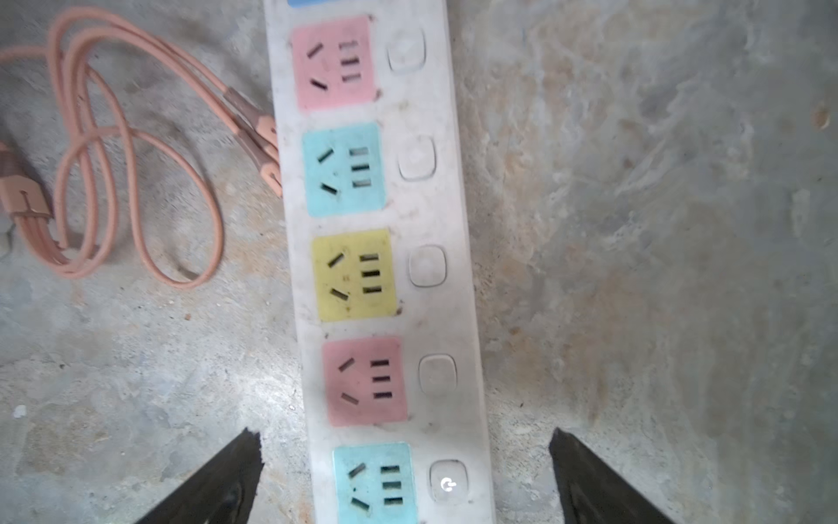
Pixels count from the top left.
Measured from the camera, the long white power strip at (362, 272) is 12.5 cm away.
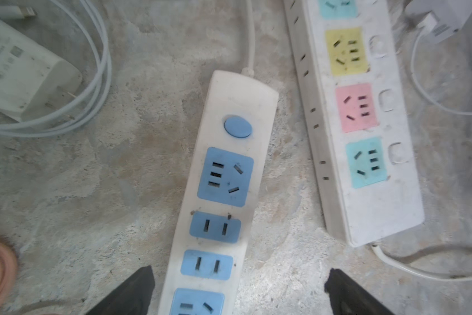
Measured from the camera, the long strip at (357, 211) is 15.3 cm away.
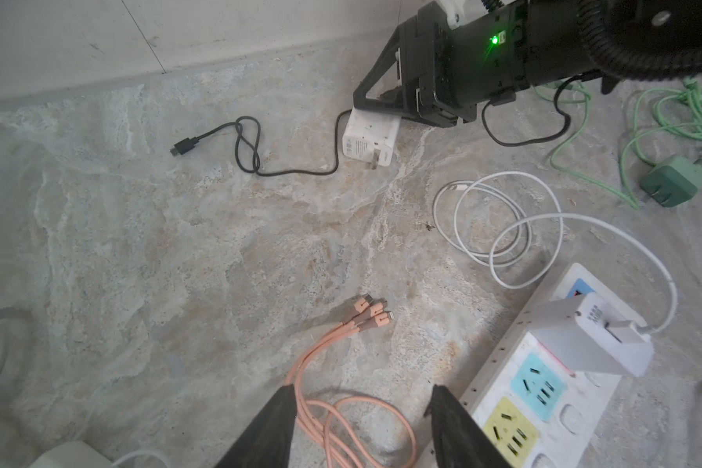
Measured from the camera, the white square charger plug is 27.2 cm away.
